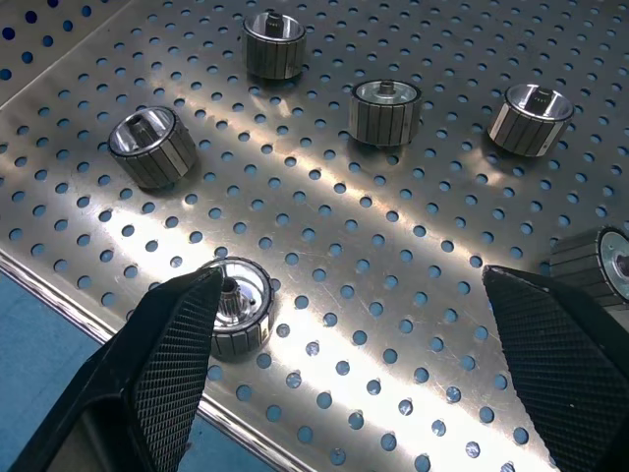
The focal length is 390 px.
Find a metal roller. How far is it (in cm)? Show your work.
Position in the image: (151, 145)
Edges: (130, 116), (177, 179)
Size in pixels = √((177 - 130)² + (179 - 116)²) = 79 px
Actual size ≈ 3.7 cm
Depth = focal length · actual size / size in pixels = 390 · 3.7 / 79 = 18.3 cm
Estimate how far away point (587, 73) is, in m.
0.251
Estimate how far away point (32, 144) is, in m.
0.214
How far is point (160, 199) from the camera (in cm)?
20.3
